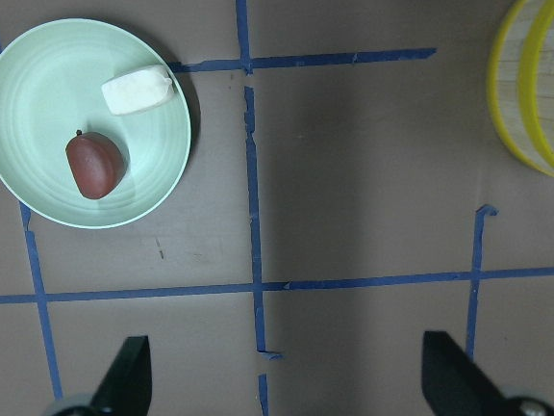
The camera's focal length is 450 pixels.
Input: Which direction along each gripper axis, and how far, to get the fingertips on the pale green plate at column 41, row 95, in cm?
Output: 21.8 cm left, 11.4 cm up, 29.0 cm forward.
